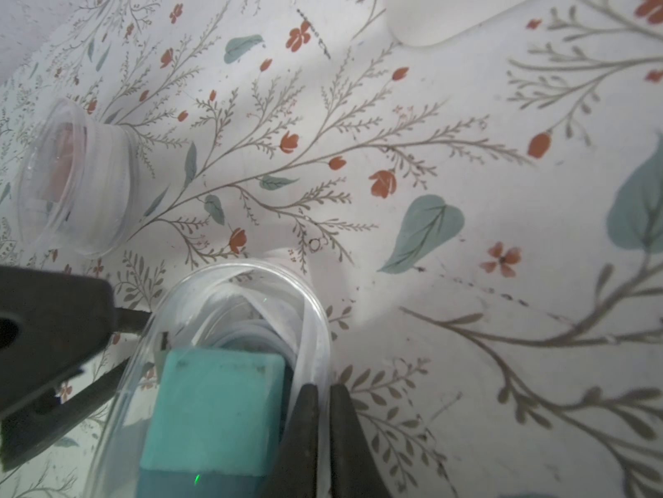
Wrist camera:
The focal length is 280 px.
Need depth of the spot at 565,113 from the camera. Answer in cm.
Maybe 9.3 centimeters.
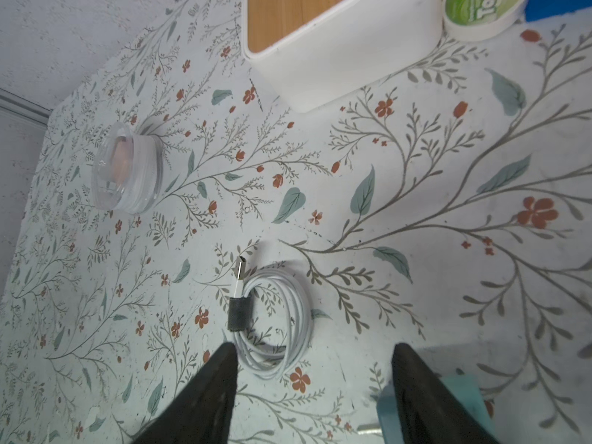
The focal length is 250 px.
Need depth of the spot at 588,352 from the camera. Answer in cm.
Maybe 9.8 centimeters.
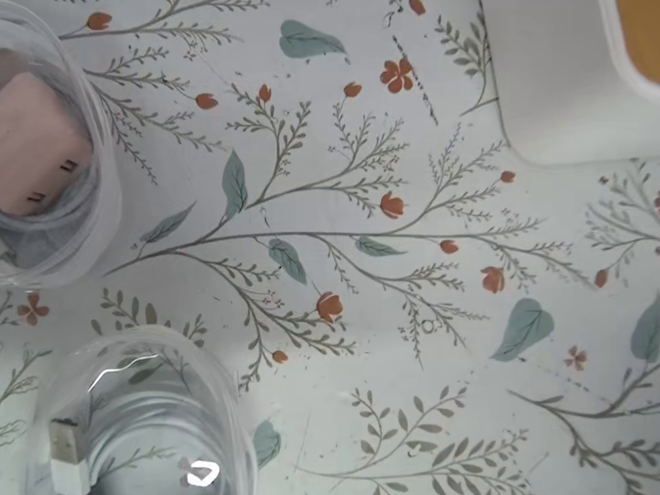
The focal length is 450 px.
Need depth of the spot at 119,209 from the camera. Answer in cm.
Maybe 17.4 centimeters.
